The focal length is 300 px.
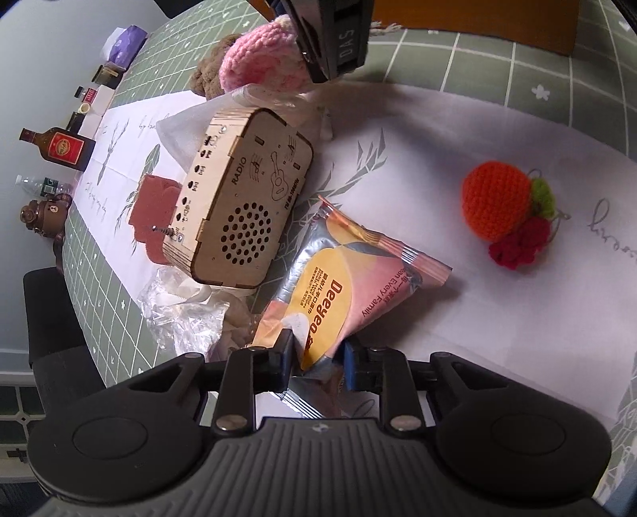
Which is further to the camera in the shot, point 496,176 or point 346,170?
point 346,170

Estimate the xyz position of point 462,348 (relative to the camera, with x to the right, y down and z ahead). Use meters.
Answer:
(0.080, 0.046, 0.149)

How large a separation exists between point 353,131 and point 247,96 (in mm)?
81

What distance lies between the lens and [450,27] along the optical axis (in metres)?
0.164

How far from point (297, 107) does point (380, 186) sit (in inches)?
3.05

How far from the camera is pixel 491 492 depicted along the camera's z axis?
34 mm

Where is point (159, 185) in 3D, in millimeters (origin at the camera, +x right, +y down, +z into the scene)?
(-168, -85, 272)

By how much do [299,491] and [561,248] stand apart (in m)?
0.169

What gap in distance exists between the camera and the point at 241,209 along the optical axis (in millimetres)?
175

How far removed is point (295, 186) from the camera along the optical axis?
0.207 meters

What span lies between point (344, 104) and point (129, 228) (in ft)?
1.121

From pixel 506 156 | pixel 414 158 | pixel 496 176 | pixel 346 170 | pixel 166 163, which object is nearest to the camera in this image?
pixel 496 176

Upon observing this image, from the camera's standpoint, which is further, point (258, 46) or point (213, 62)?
point (213, 62)

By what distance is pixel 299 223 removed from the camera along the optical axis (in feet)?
0.694

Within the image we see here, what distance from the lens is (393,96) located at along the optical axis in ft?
0.618

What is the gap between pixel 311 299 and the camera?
0.148 meters

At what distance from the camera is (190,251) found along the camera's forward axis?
0.526 feet

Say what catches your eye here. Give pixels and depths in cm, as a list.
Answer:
- orange crocheted fruit (501, 206): 11.8 cm
- wipes packet (350, 278): 13.7 cm
